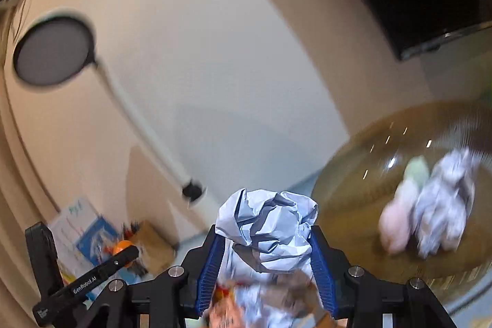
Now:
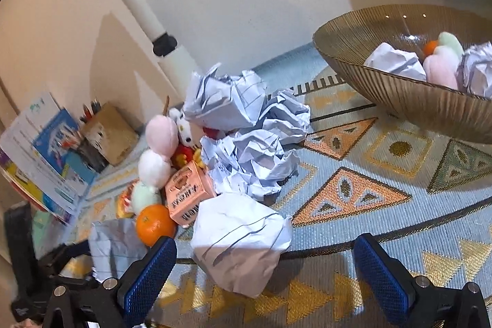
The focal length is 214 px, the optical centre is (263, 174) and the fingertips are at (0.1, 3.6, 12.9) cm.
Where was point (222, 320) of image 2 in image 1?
out of view
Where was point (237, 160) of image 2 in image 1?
[260, 306]
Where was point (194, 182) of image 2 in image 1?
[231, 315]
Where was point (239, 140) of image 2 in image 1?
[261, 293]
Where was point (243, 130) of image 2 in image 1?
[264, 284]
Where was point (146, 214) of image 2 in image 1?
out of view
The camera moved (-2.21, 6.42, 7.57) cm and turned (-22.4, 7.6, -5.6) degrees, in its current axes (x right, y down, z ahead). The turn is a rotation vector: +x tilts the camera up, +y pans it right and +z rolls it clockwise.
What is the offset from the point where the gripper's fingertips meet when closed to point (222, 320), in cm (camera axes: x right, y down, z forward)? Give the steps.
In image 1: out of view, so can't triangulate
Depth ≈ 11.2 cm
Right of the camera ≈ -2.6 cm
Down from the camera ≈ 9.3 cm
From the fingertips = (right, down, depth) − fingertips = (-2.6, 9.3, 11.2) − (0.1, 3.6, 12.9) = (-2.7, 5.7, -1.7) cm
Between the fingers? no
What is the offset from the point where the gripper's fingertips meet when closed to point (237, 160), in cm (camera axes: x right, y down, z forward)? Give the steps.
In image 1: (260, 306)
Lens distortion: too large to triangulate
Depth ≈ 15.9 cm
Right of the camera = (x − centre x) × depth / focal length = (237 − 263) × 15.9 / 214 = -1.9 cm
Down from the camera = (y − centre y) × depth / focal length = (160 − 174) × 15.9 / 214 = -1.0 cm
From the fingertips = (right, down, depth) − fingertips = (-1.9, -1.0, 15.9) − (0.1, 3.6, 12.9) = (-2.0, -4.6, 3.0) cm
Between the fingers? no
